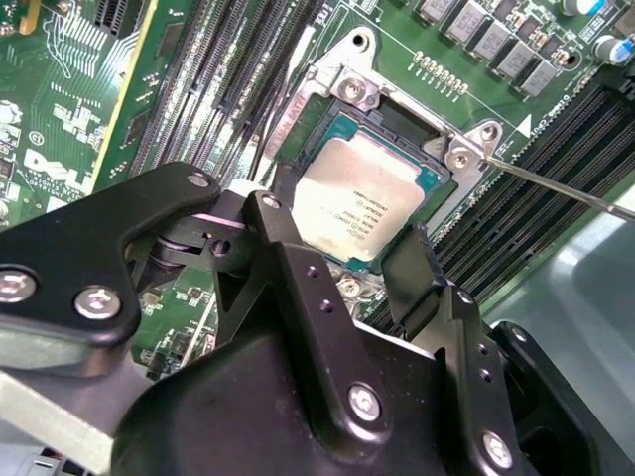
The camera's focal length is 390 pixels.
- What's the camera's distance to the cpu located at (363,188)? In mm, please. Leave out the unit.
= 142
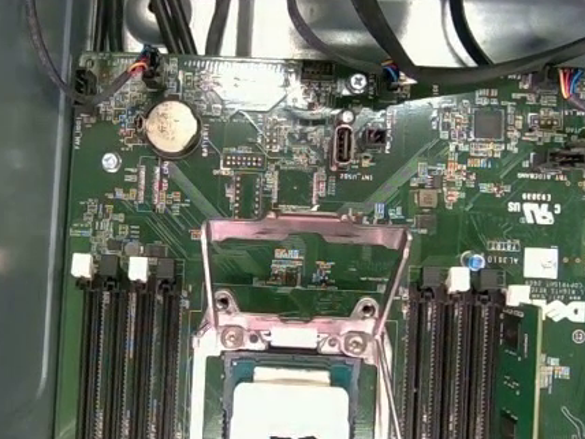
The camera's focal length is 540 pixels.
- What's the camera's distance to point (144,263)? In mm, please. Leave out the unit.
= 189
